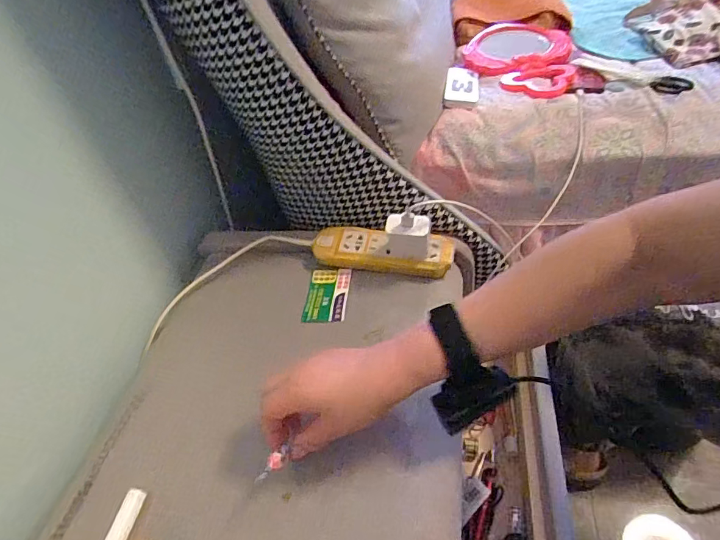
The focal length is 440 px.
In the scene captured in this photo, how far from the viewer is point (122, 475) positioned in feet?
1.410

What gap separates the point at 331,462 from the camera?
406mm

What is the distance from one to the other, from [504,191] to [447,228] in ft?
0.531

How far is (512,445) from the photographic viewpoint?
56.0 centimetres

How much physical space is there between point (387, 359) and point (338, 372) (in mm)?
42

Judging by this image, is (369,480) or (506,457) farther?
(506,457)

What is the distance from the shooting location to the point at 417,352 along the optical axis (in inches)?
13.85

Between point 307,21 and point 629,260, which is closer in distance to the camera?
point 629,260

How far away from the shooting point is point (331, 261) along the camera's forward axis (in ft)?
1.912

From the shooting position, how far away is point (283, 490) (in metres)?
0.401

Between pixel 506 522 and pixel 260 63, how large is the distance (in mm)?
576

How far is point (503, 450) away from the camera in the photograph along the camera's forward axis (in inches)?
22.00

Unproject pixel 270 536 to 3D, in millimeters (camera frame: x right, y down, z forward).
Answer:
(-75, 223, 380)

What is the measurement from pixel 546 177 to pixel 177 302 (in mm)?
560

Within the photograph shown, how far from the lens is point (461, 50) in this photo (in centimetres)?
85.4

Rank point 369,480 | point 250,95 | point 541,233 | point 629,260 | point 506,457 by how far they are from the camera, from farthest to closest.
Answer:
1. point 541,233
2. point 506,457
3. point 250,95
4. point 369,480
5. point 629,260

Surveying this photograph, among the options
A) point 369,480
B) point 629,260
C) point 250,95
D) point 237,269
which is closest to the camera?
point 629,260

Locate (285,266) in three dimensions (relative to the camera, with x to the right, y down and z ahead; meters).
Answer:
(-0.101, -0.005, 0.609)

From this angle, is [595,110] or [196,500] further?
[595,110]

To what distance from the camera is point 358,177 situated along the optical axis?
550 mm

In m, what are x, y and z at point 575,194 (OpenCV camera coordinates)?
(0.339, -0.119, 0.677)

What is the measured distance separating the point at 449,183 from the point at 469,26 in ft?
1.287

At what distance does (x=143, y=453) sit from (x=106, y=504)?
0.048 meters
